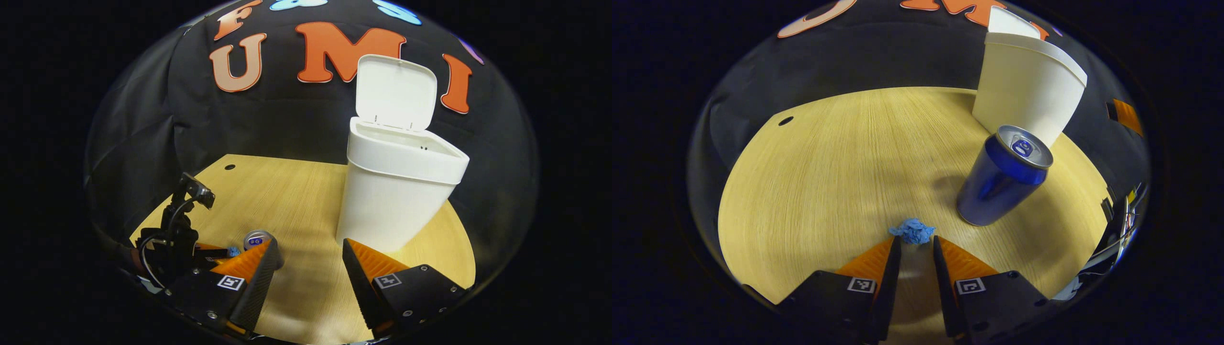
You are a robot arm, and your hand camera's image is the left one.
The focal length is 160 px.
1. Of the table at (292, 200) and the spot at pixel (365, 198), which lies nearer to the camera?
The spot at pixel (365, 198) is the nearer one.
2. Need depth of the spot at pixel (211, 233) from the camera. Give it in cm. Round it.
It's 33 centimeters away.
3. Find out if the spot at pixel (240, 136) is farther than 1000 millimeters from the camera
no
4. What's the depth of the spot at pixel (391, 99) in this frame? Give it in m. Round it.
Somewhere near 0.27 meters.
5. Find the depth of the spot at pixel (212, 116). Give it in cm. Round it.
That's 61 centimeters.
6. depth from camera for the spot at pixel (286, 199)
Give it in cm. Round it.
I'd say 46 centimeters.
